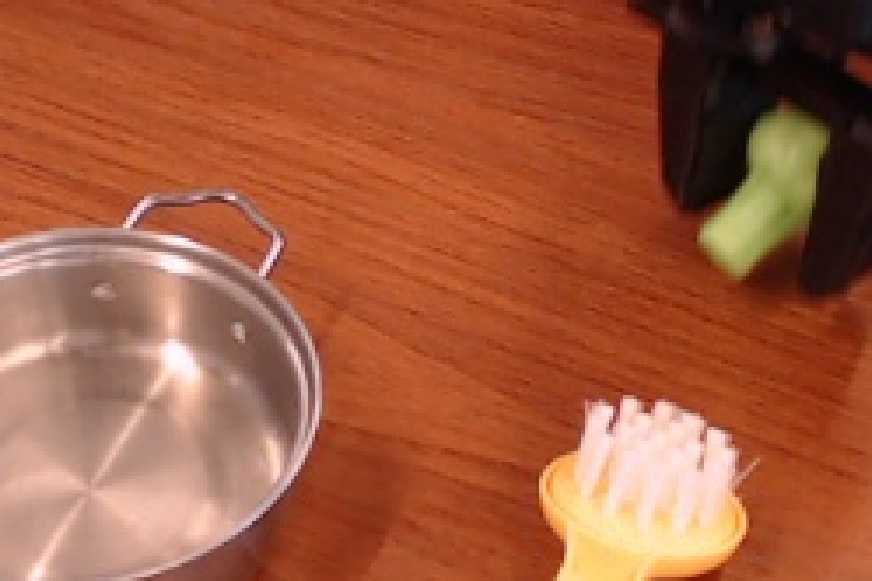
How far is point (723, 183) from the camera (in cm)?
49.4
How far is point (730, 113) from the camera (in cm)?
47.8
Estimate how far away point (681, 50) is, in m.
0.465
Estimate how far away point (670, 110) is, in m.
0.477
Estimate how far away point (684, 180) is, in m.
0.485
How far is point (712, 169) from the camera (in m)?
0.487
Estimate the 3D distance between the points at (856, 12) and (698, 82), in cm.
4.8
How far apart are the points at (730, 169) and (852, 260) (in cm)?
4.8
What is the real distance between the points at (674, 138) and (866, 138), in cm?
5.7
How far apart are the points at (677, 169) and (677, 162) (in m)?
0.002
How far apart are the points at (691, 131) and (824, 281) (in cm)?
4.5
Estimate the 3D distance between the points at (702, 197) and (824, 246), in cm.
4.1
